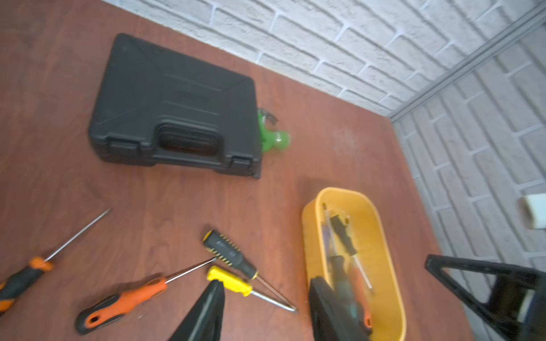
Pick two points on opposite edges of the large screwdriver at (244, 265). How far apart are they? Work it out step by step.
Real size ≈ 19.1 cm
Opposite edges: (206, 234), (297, 308)
Apparent size = sqrt((297 - 206)^2 + (308 - 234)^2) = 117 px
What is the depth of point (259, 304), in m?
0.296
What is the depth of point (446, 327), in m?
0.456
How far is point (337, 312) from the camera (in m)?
0.068
